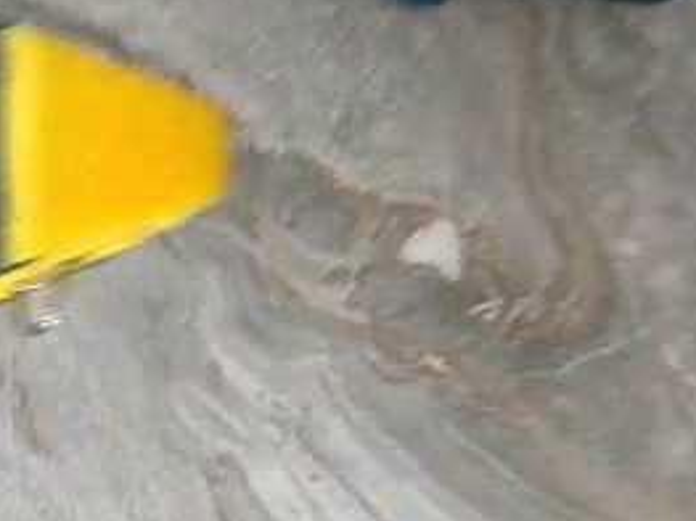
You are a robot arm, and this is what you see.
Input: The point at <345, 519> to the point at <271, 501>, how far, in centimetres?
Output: roughly 2.7 centimetres
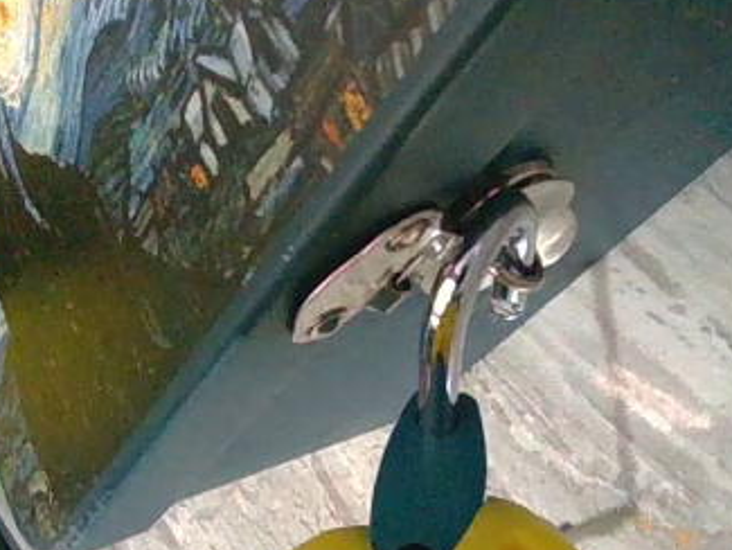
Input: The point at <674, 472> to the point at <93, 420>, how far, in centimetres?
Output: roughly 8.7 centimetres
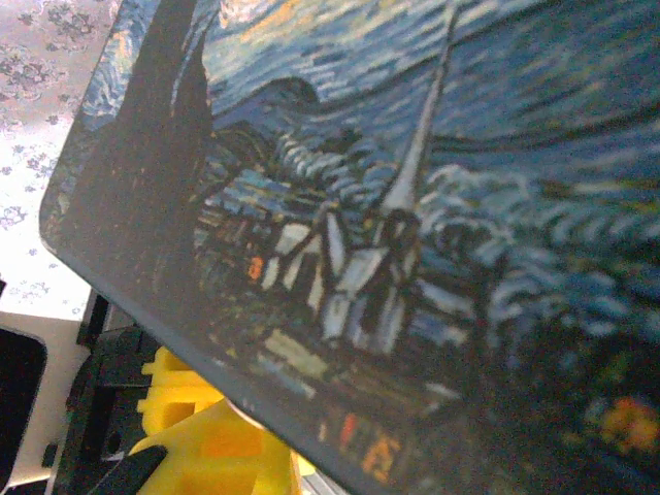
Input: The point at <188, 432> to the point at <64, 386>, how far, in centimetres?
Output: roughly 9.1 centimetres
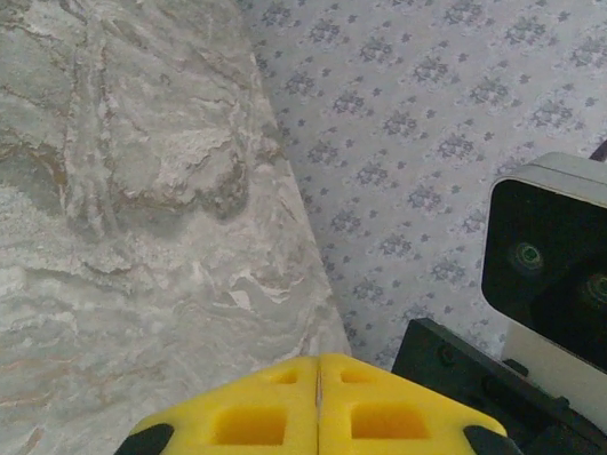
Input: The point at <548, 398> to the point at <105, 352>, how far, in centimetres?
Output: roughly 27.2 centimetres
